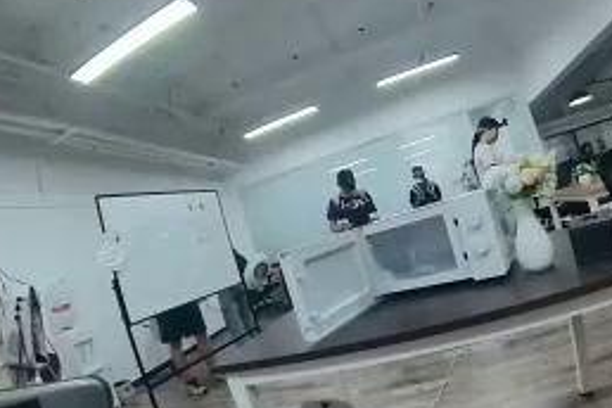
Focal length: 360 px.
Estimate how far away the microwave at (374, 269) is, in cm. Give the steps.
True size ≈ 59.8 cm
Endpoints: (292, 298), (501, 226)
Apparent size = √((501 - 292)² + (298 - 226)²) = 221 px
Depth = focal length × true size / apparent size = 360 × 59.8 / 221 = 97.4 cm
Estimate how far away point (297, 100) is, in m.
5.91
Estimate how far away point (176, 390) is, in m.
3.34
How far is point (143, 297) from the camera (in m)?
2.35
